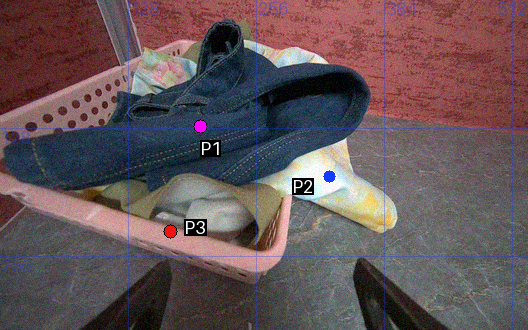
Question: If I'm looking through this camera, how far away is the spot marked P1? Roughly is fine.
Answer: 0.15m

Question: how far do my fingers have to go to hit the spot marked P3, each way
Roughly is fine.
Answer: left by 0.05m / up by 0.01m / forward by 0.02m

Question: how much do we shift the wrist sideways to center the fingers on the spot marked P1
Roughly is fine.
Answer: left by 0.05m

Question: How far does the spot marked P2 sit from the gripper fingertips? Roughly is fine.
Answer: 0.09m

